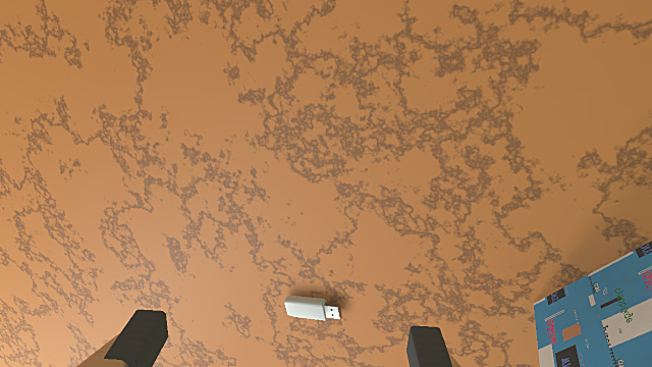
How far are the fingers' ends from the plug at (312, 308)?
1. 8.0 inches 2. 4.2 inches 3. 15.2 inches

1. 8.0 inches

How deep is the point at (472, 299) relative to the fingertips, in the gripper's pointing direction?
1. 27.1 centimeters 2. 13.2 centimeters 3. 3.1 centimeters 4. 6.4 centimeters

2. 13.2 centimeters

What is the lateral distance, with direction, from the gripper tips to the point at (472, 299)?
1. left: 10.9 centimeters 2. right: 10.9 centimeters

2. right: 10.9 centimeters

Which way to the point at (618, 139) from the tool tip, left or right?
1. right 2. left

1. right

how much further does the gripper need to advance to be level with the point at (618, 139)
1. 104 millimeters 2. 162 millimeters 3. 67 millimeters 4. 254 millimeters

1. 104 millimeters

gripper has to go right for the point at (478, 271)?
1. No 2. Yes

2. Yes

